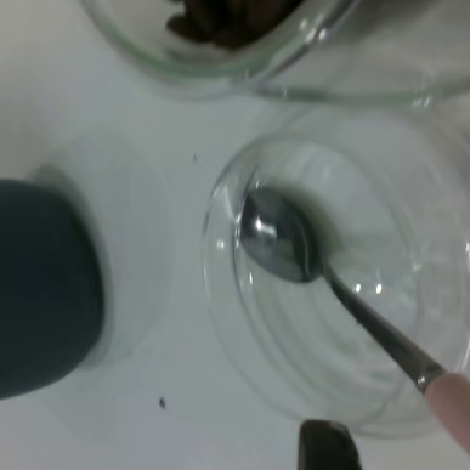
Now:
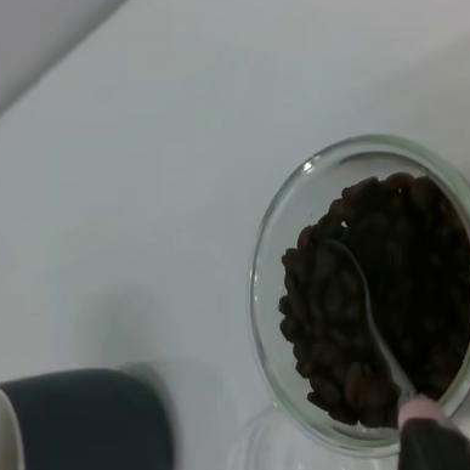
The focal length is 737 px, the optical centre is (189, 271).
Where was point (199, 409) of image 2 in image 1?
[116, 199]
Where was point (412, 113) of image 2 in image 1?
out of view
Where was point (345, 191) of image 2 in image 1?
out of view
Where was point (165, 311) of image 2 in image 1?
[53, 82]
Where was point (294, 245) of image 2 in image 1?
out of view
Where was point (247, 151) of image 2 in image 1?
out of view
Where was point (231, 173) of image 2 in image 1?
out of view
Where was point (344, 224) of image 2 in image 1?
out of view
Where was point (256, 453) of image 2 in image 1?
[191, 232]
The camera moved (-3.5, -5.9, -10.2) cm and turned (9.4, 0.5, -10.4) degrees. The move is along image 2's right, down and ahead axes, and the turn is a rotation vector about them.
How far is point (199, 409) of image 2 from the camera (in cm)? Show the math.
Same point in image 1: (116, 199)
Lens distortion: small
Corrected for the turn = (116, 199) rotated by (-9.4, -0.5, 10.4) degrees = (113, 307)
Shift in y = 307 - 409 = -102 px
Pixels from centre = 307 - 271 = 36 px
Depth = (focal length · move down - pixels from centre · move ahead) / shift = (737 · (-5.9) - 36 · (-10.2)) / (-102) = (-4348.3 - (-367.2)) / (-102) = -3981.1 / (-102) = 39.0 cm
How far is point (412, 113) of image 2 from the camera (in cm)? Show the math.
Same point in image 1: out of view, so can't triangulate
Depth by eye ≈ 29.0 cm
